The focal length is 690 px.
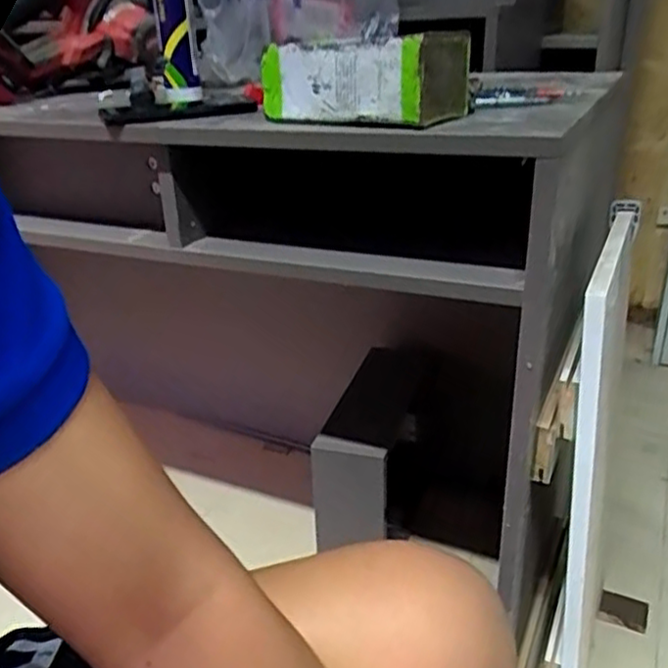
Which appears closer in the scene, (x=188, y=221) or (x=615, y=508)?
(x=188, y=221)

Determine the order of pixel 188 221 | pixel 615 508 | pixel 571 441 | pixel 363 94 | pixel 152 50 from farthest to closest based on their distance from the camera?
pixel 615 508, pixel 152 50, pixel 188 221, pixel 571 441, pixel 363 94

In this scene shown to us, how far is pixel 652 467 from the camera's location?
142.5cm

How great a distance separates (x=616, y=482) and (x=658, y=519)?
0.329ft

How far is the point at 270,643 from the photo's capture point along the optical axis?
1.108 feet

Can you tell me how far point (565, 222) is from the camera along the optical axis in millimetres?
660

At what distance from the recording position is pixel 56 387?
0.906ft

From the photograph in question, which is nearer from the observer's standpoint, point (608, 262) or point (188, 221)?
point (608, 262)

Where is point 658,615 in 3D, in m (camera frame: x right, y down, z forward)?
(0.508, 0.440, 1.085)

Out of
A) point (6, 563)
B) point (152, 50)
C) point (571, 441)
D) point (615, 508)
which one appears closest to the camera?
point (6, 563)

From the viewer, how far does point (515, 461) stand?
2.313ft

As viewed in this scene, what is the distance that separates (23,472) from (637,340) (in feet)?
6.06

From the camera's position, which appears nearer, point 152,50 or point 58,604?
point 58,604

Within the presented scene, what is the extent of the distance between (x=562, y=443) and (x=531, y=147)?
0.31 meters

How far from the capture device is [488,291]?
2.136 feet

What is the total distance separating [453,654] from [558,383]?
0.38 metres

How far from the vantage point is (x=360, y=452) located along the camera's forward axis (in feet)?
3.23

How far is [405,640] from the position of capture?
39.9 centimetres

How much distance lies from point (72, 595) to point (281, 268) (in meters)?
0.50

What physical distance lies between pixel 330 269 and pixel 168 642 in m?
0.45

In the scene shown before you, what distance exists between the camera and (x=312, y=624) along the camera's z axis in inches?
15.72

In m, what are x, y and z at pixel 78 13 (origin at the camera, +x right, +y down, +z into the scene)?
(-0.356, -0.448, 0.970)

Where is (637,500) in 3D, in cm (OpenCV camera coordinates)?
(58.1, 31.8, 133.0)
